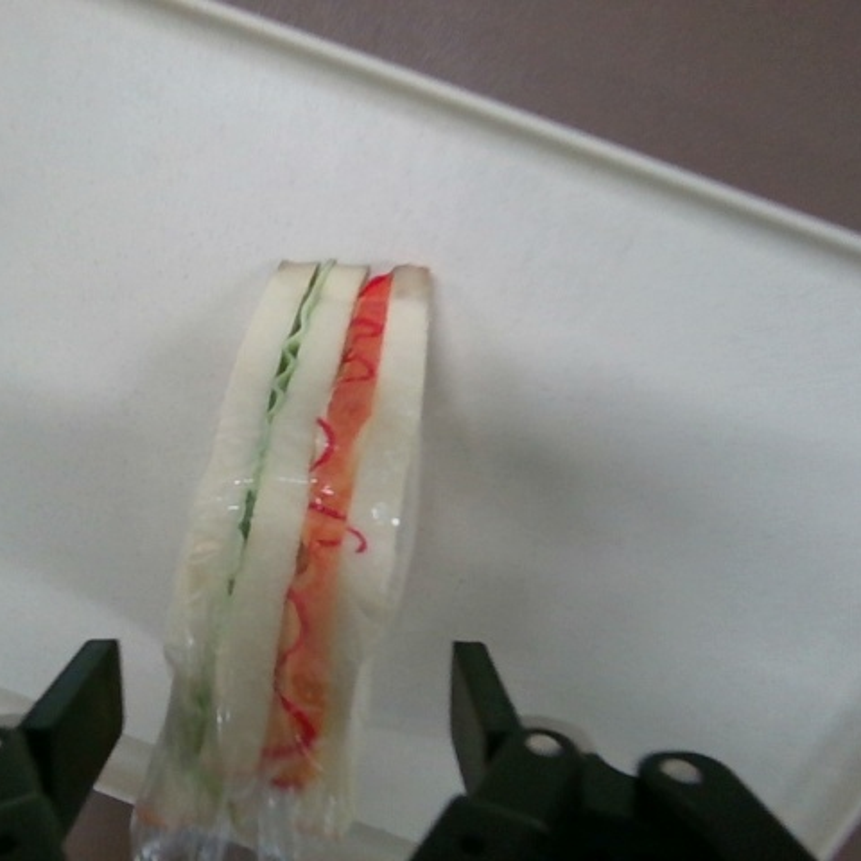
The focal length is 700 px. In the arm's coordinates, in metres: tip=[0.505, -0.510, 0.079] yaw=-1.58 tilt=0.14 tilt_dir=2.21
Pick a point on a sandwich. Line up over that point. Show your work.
Sandwich: at (304, 537)
Going straight down, the gripper lands at: (290, 662)
Error right in the picture ≈ 0.005 m
Error up in the picture ≈ 0.036 m
Picture right, in the arm's axes = (cos(yaw), sin(yaw)) = (cos(-1.58), sin(-1.58)) = (-0.009, -1.000)
Picture up, in the arm's axes = (-sin(yaw), cos(yaw)) = (1.000, -0.009)
Move = error right · picture right + error up · picture up = 0.005 · (-0.009, -1.000) + 0.036 · (1.000, -0.009) = (0.036, -0.005) m
New position = tip + move = (0.505, -0.510) + (0.036, -0.005) = (0.541, -0.515) m
Distance to move = √(0.036² + (-0.005)²) = 0.036 m
Lined up before moving (within 0.02 m)? 0.036 ≥ 0.02, so no
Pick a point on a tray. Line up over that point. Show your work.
Tray: at (34, 271)
Going straight down, the gripper lands at: (290, 662)
Error right in the picture ≈ -0.094 m
Error up in the picture ≈ 0.090 m
Picture right, in the arm's axes = (cos(yaw), sin(yaw)) = (cos(-1.58), sin(-1.58)) = (-0.009, -1.000)
Picture up, in the arm's axes = (-sin(yaw), cos(yaw)) = (1.000, -0.009)
Move = error right · picture right + error up · picture up = -0.094 · (-0.009, -1.000) + 0.090 · (1.000, -0.009) = (0.091, 0.093) m
New position = tip + move = (0.505, -0.510) + (0.091, 0.093) = (0.596, -0.417) m
Distance to move = √(0.091² + 0.093²) = 0.130 m
Lined up before moving (within 0.02 m)? 0.130 ≥ 0.02, so no
